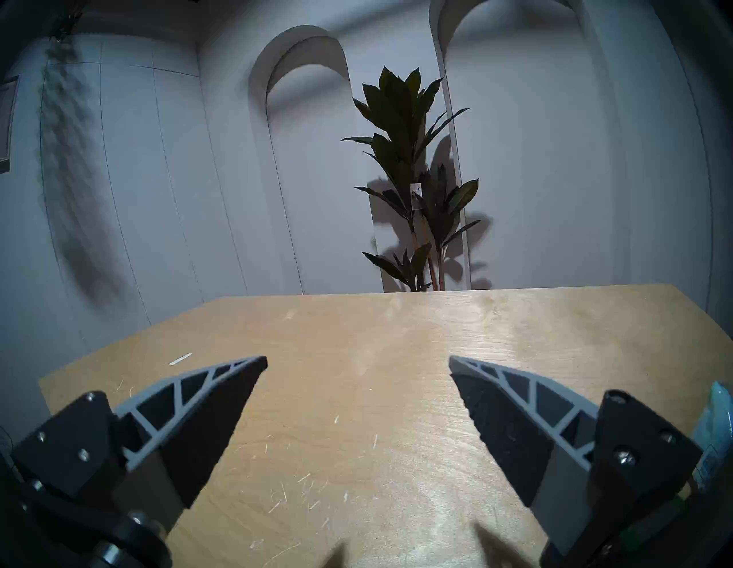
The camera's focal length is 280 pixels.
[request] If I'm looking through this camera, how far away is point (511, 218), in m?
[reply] 1.481 metres.
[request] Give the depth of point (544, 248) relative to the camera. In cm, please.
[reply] 144.4 centimetres.
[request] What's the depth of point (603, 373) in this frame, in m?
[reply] 0.249 metres.
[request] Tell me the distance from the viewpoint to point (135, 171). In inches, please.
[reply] 59.2 inches.
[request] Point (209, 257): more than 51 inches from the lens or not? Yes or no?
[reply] Yes.
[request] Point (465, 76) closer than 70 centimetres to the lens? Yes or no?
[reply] No.
